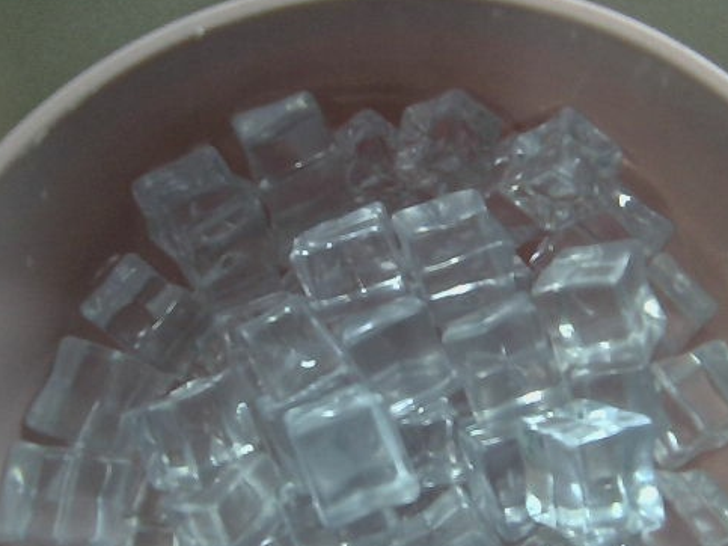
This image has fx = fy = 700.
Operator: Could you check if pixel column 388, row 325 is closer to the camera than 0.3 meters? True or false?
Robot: true
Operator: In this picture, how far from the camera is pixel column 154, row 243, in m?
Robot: 0.170 meters
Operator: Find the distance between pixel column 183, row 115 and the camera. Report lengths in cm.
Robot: 14.4 centimeters
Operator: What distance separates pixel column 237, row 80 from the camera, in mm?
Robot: 140 millimeters
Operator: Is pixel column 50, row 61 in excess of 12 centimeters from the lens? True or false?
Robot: true
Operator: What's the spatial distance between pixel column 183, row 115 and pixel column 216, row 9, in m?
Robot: 0.032 meters
